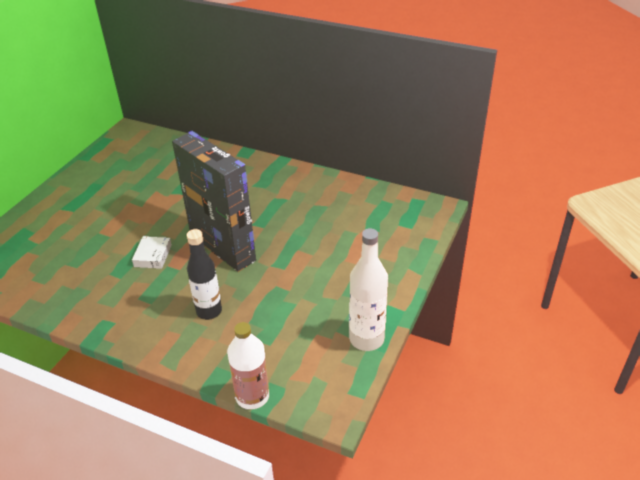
- What's the as-the-crow-flies distance from the bottle at (202,279) to the point at (214,226) in cm?
- around 20 cm
- Please identify which of the point at (409,348) and the box at (216,199) is nearest the camera.
- the box at (216,199)
- how far away is the bottle at (202,279) from the camera in this shot
(in cm)
- around 146 cm
- I want to know how far the point at (377,293) is from the camera. (in cm)
- around 136 cm
- Depth reading at the point at (214,226) in cm?
- around 163 cm
